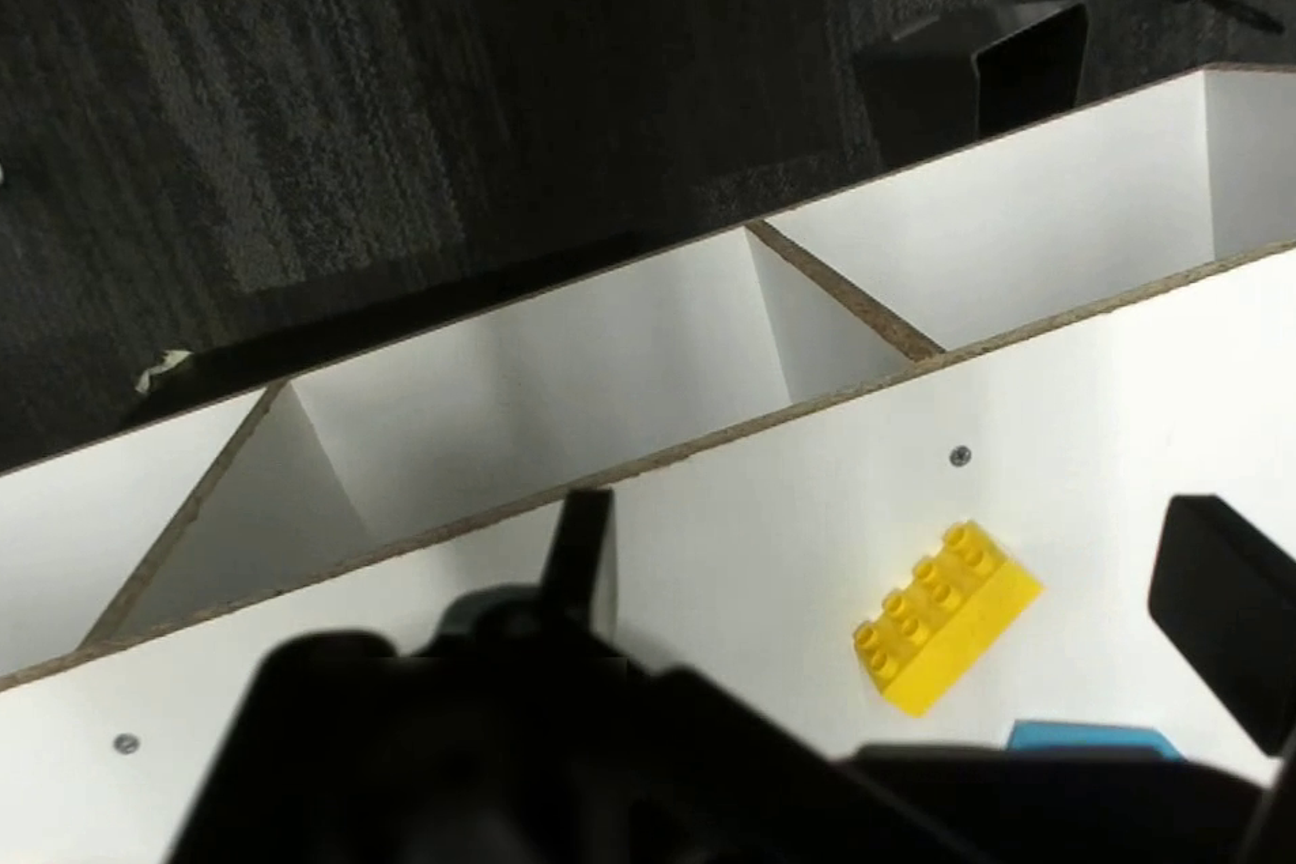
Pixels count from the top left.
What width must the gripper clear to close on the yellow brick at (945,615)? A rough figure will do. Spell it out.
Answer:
thirty-nine millimetres
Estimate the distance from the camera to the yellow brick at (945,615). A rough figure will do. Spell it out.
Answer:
three hundred ninety-two millimetres
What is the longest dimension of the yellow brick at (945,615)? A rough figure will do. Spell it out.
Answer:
seventy-three millimetres
